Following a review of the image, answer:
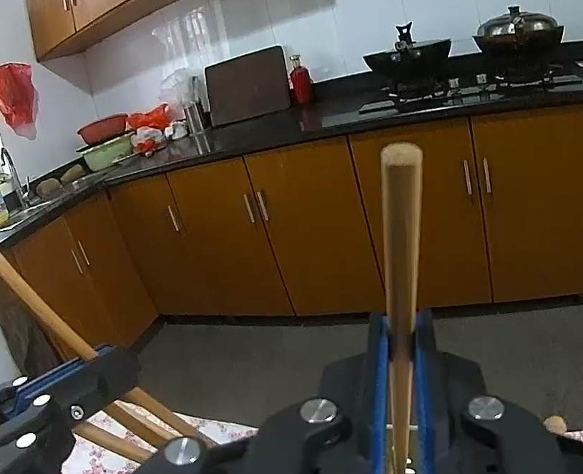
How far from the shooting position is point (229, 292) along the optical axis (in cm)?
177.6

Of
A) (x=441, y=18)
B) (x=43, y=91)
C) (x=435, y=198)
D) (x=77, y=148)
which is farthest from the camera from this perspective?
(x=77, y=148)

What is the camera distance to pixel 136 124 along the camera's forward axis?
6.935 feet

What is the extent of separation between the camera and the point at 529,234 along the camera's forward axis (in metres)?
1.207

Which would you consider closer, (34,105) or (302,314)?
(302,314)

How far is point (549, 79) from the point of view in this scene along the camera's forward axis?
1151 millimetres

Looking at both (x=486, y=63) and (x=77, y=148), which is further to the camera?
(x=77, y=148)

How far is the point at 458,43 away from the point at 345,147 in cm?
70.4

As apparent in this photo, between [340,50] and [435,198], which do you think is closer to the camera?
[435,198]

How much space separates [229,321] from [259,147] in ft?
2.763

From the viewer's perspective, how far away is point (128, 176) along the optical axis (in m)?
1.710

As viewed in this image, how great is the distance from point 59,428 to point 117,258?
6.062 feet

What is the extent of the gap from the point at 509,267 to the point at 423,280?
29.3 centimetres

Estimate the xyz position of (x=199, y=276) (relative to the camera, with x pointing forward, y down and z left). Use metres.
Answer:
(1.795, 0.161, 0.383)

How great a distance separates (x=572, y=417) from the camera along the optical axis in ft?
2.942

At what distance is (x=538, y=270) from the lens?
1.252 meters

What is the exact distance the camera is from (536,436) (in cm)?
6.3

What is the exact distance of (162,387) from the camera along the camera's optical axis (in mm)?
1621

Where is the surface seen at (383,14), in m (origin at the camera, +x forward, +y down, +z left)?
(1.577, -0.893, -0.333)

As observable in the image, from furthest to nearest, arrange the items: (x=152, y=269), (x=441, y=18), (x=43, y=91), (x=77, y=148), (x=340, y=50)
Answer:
(x=77, y=148)
(x=43, y=91)
(x=152, y=269)
(x=340, y=50)
(x=441, y=18)

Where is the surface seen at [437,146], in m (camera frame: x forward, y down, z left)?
(1.199, -0.262, -0.415)

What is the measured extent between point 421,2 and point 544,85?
2.233 ft

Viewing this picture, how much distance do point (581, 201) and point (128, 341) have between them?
1846mm
